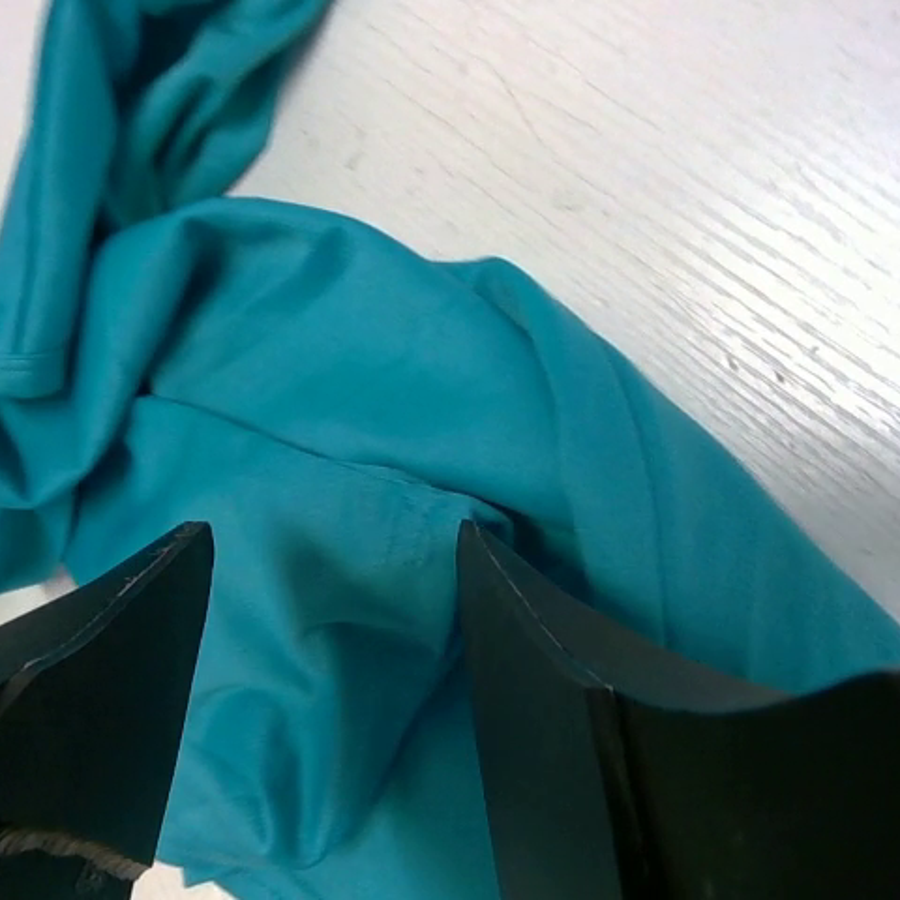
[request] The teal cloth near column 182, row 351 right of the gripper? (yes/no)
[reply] no
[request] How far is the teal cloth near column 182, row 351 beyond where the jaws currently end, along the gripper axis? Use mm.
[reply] The teal cloth near column 182, row 351: 81 millimeters.
